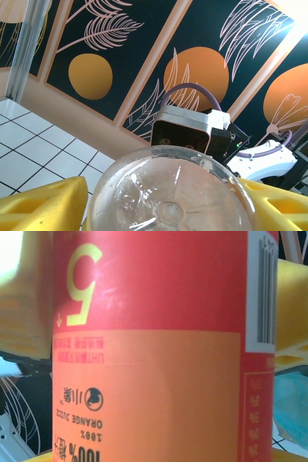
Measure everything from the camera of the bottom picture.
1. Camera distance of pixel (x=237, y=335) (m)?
about 0.053 m
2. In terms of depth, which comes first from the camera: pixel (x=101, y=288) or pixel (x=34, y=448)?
pixel (x=101, y=288)
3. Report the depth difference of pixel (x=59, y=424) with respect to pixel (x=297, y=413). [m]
about -0.194 m
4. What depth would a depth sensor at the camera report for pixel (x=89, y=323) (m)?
about 0.054 m
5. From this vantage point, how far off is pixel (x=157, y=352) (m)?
about 0.050 m
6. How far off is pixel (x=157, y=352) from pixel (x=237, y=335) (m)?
about 0.017 m
